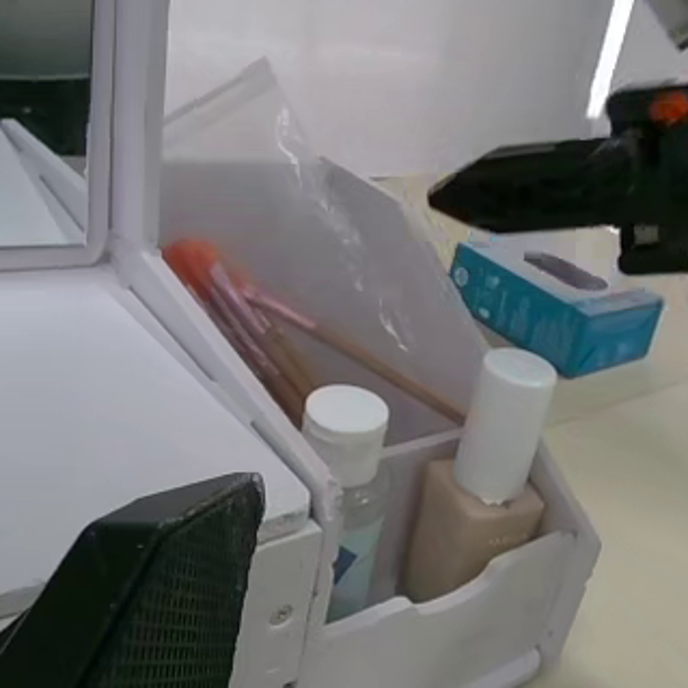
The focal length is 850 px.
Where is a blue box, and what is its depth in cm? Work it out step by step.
Pixel: (538, 290)
Edges: (472, 240), (645, 355)
Span in the image = sqrt((645 - 472)^2 + (355 - 240)^2) = 208 px
True span: about 13.9 cm
Depth = focal length * true span / span in the image = 850 * 13.9 / 208 = 56.8 cm
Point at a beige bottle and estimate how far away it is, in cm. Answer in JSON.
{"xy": [479, 501], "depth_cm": 27.8}
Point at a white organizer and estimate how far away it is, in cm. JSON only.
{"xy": [57, 382], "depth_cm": 21.0}
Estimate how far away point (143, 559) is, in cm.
7.1
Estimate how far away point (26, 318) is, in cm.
22.8
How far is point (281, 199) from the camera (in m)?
0.333
